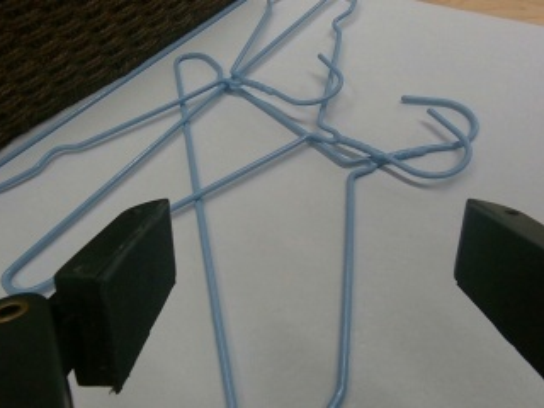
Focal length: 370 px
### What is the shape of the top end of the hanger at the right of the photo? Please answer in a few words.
A curved hook

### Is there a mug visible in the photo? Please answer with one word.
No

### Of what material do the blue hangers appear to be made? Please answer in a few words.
Coated metal wire

### What distance separates pixel (31, 17) from the camera?
0.285 metres

